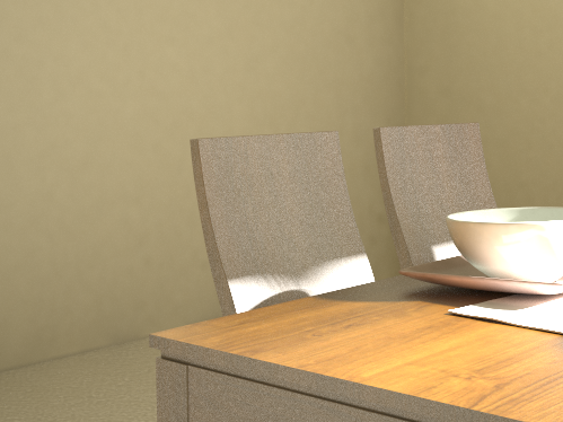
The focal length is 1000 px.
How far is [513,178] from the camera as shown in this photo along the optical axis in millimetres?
5416

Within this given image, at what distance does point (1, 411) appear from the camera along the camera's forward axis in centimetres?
359

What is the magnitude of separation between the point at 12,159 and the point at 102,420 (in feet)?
3.87

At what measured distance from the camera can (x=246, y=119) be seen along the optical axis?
496 centimetres

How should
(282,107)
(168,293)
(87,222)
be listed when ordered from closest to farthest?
(87,222) < (168,293) < (282,107)

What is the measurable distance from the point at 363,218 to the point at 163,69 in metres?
1.65

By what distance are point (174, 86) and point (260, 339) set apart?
11.5 ft

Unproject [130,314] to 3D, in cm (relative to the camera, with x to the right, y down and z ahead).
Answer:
(-67, 45, 453)

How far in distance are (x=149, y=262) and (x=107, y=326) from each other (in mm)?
342

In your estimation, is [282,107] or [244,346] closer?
[244,346]

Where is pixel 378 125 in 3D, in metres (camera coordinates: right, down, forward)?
(0.56, -0.49, 5.71)

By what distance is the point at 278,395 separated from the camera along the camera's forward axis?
1.12 meters

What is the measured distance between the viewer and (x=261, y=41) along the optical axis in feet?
16.4

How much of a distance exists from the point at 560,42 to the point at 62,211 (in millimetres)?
2686

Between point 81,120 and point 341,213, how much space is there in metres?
2.70

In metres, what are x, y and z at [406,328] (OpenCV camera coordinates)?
(0.16, 0.15, 1.25)

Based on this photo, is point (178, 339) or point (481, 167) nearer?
point (178, 339)

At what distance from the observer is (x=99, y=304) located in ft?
14.5

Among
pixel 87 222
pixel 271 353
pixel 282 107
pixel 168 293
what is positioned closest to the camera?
pixel 271 353

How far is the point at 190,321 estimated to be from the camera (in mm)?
4790

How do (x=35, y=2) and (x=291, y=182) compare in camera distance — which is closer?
(x=291, y=182)

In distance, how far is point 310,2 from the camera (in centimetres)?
524

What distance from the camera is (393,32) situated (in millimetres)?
5753
